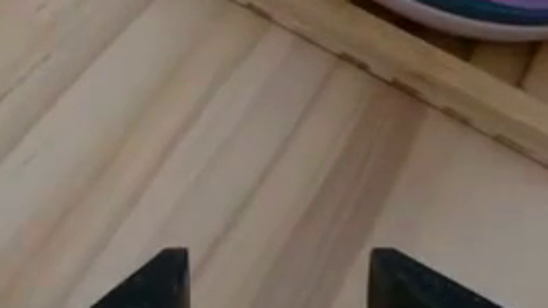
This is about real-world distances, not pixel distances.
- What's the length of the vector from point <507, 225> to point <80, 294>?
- 18 centimeters
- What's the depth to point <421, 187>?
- 30 centimeters
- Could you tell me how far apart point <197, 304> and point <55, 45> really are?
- 14 centimeters
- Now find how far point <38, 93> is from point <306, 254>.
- 14 centimeters
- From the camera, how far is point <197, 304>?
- 25 centimeters
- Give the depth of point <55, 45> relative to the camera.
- 31 centimeters
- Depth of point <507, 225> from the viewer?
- 30 centimeters
